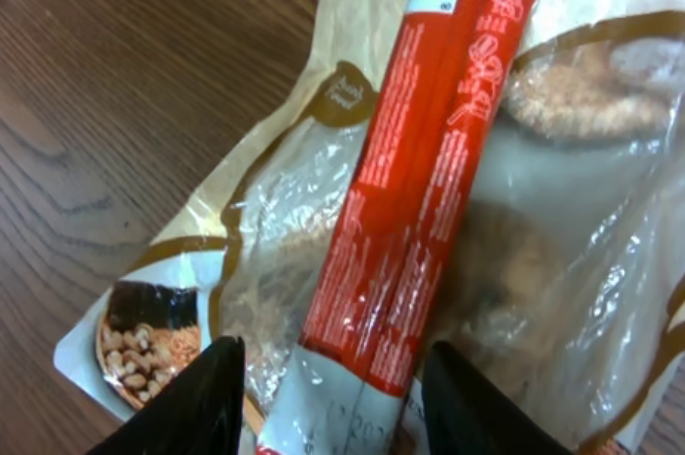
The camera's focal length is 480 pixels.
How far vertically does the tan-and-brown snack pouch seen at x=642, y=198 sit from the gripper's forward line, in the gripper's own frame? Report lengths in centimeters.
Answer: up: 2.6 cm
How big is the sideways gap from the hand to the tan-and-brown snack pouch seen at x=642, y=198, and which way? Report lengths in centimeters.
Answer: right: 6.6 cm
